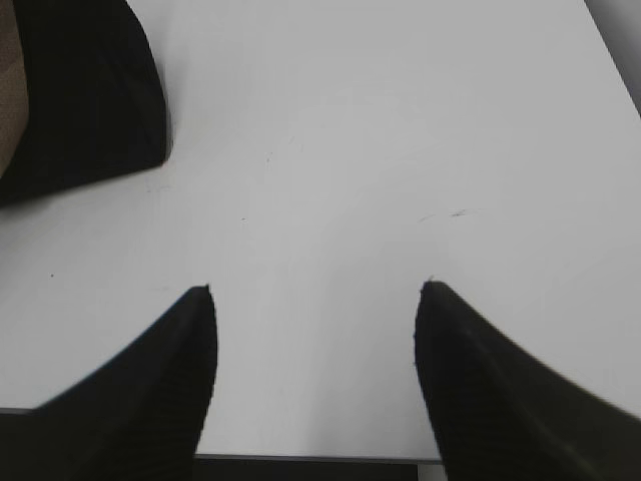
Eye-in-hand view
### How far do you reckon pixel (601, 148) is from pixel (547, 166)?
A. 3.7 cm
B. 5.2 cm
B

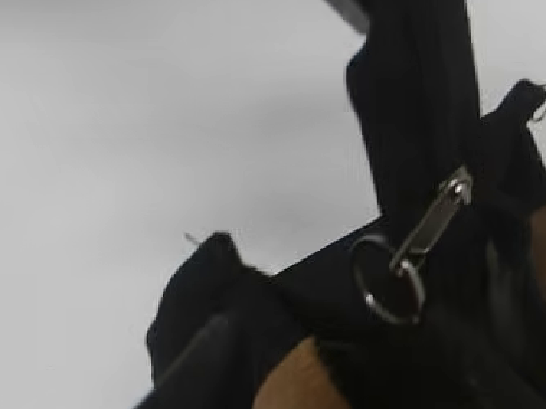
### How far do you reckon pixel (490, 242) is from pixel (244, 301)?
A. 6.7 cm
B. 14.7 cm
A

